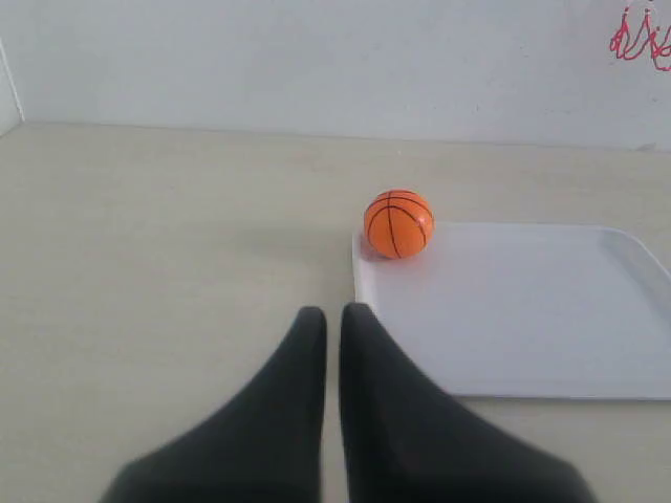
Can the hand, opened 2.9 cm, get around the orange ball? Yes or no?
no
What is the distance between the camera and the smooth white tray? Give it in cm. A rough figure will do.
roughly 38 cm
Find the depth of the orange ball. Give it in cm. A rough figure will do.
roughly 42 cm
